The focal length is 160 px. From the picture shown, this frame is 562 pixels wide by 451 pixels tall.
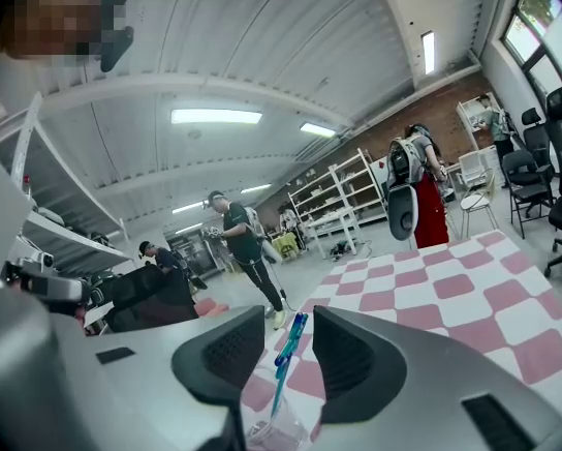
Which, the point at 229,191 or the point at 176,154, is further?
the point at 229,191

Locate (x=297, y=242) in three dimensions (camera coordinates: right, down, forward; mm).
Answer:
(443, 473, 4272)

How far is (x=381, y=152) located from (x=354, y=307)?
453.5 cm

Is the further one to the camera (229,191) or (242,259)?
(229,191)

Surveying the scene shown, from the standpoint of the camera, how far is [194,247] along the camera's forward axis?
15.724 feet

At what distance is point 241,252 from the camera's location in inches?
68.39

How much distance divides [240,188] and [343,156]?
11.263 ft

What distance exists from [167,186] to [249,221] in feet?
9.370

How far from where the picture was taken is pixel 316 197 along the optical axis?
200.53 inches

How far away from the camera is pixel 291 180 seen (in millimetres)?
5407

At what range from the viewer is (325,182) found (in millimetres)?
4854

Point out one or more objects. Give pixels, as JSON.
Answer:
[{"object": "clear cup", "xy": [275, 433]}]

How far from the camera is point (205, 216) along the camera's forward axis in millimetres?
5067

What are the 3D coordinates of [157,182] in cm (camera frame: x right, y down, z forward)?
(-249.3, -87.6, 264.9)

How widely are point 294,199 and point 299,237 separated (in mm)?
1849

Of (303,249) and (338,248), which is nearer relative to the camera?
(338,248)

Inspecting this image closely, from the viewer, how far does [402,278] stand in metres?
0.331

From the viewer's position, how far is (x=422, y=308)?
0.215 meters
